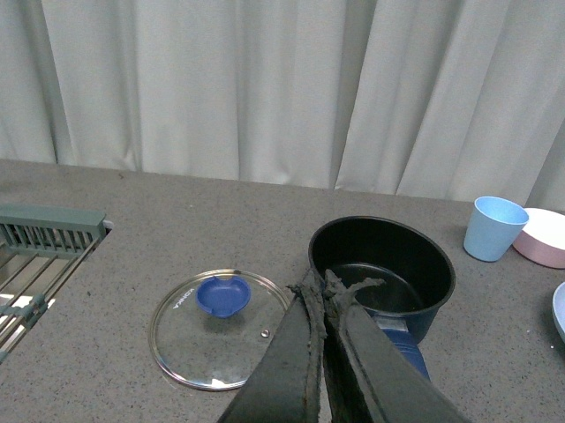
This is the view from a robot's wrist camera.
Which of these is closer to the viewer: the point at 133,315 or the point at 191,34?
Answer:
the point at 133,315
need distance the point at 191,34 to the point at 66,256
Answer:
0.432 m
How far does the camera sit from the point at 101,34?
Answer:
0.592 m
